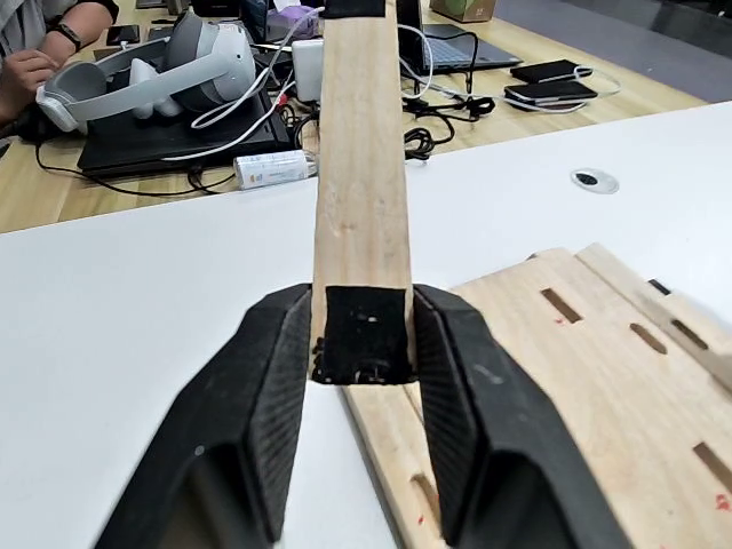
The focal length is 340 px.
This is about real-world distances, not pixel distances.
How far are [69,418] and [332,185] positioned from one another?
0.868 ft

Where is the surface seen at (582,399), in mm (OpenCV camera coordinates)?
(147, 79, 234)

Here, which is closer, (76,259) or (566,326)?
(566,326)

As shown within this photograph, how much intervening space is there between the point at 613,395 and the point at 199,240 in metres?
0.384

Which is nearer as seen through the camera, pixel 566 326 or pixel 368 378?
pixel 368 378

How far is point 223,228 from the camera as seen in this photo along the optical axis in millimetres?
377

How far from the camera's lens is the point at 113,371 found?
265mm

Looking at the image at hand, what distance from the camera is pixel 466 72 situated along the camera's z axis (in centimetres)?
76.3

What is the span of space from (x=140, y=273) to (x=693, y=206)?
2.097 feet

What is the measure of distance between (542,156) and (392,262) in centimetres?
50.9

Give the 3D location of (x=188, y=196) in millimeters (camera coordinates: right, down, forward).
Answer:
(-215, -106, 426)

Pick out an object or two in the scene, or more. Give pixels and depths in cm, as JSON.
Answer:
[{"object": "bar", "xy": [364, 172], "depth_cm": 11.4}]

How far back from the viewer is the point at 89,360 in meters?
0.270

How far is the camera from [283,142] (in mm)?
481

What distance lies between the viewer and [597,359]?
10.03 inches

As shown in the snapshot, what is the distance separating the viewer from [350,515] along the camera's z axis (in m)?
0.208

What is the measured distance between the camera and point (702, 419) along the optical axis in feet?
0.747

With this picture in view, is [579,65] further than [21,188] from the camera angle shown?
Yes
